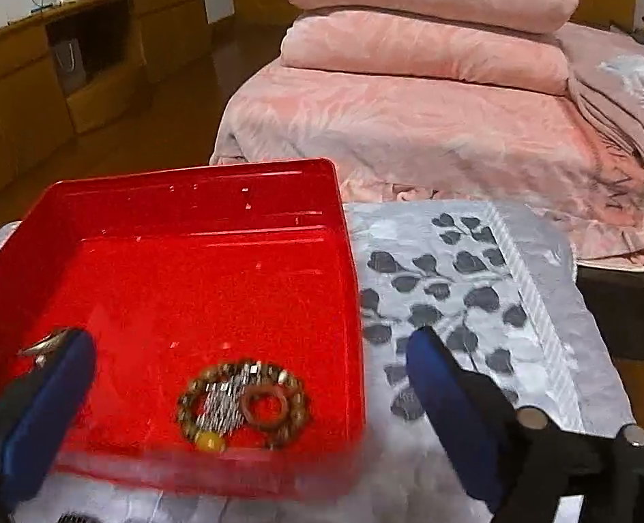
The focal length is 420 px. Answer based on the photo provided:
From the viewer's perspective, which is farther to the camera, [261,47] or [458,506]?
[261,47]

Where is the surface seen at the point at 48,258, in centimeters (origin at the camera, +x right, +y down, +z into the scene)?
(-22.8, 0.2, 29.9)

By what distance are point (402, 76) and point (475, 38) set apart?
17.8cm

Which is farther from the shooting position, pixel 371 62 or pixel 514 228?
pixel 371 62

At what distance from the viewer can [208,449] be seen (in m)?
0.21

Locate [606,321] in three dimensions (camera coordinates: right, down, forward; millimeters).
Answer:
(558, 128, 673)

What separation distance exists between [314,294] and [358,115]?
47.3cm

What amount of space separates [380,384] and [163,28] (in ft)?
7.93

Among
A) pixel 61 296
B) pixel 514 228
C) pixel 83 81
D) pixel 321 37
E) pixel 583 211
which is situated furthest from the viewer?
pixel 83 81

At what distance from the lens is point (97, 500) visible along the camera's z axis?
0.599 feet

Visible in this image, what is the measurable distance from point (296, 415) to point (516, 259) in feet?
0.71

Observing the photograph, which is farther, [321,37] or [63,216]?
[321,37]

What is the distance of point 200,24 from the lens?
2354 mm

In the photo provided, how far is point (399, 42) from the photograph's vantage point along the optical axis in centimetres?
73.6

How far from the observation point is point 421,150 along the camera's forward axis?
25.62 inches

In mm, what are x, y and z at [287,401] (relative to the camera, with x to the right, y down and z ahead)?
(-18, 80, 231)

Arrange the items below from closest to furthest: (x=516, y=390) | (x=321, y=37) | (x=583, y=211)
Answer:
(x=516, y=390)
(x=583, y=211)
(x=321, y=37)

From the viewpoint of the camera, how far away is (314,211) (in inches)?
13.53

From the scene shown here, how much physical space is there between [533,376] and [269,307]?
0.623 feet

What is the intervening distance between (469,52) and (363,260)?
24.40 inches

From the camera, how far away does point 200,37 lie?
7.824 feet

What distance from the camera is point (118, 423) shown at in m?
0.22

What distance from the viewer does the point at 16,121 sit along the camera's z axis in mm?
1256
